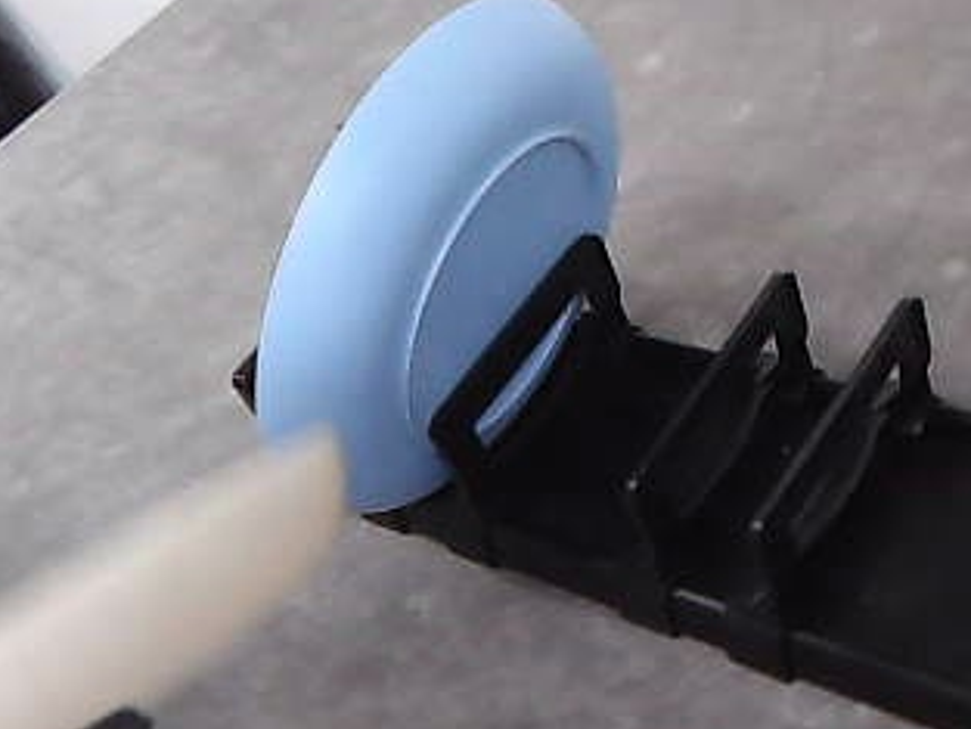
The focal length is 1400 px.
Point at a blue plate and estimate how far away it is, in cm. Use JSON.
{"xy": [473, 156], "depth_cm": 43.7}
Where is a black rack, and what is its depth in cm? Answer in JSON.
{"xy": [901, 550], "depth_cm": 47.1}
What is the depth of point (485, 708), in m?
0.49
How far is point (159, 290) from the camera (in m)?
0.74
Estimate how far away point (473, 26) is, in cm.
44.0
